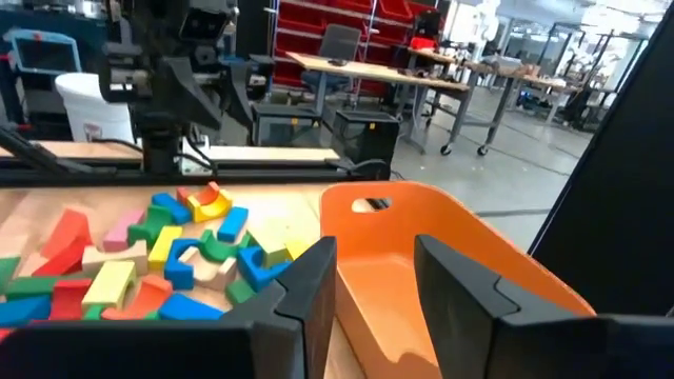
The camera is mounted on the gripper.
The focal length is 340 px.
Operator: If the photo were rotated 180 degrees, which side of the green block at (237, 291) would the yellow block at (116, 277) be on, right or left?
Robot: right
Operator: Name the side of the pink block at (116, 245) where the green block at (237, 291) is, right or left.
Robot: right
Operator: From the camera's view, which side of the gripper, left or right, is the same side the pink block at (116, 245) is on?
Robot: left
